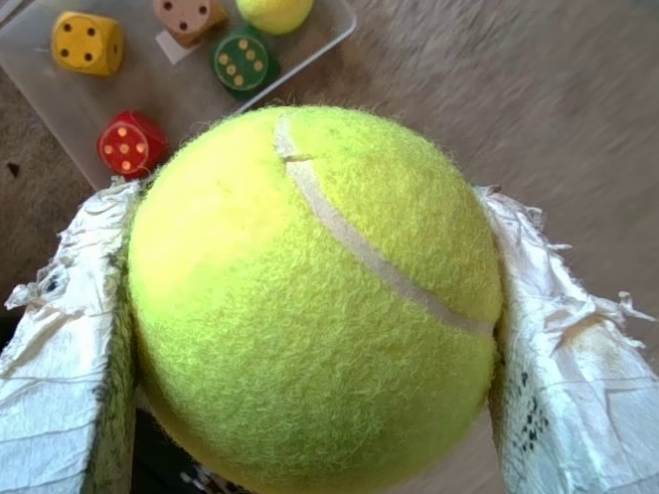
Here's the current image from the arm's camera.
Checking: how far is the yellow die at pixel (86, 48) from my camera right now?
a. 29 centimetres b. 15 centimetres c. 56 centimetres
c
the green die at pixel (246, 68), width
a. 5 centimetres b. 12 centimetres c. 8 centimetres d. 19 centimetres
a
